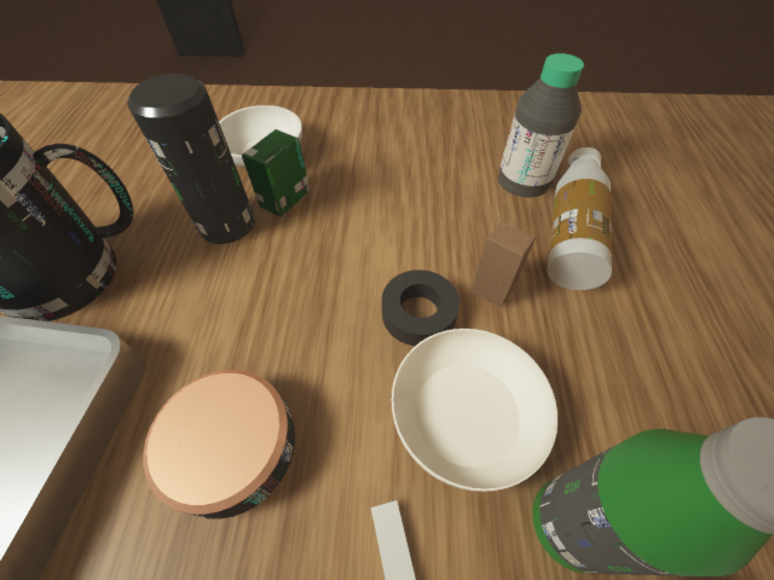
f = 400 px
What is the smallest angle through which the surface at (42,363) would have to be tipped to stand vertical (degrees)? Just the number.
90
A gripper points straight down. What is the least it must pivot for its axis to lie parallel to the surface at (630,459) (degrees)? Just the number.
21
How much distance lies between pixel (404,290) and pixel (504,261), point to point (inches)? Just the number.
3.2
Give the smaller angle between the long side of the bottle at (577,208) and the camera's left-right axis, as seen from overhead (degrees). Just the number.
73
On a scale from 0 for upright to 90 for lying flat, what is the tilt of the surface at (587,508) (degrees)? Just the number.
0
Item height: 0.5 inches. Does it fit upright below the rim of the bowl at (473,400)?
yep
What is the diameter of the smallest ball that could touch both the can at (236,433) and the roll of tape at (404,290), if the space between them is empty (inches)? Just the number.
3.7
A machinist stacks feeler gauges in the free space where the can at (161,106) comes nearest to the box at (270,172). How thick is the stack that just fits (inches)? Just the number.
0.4
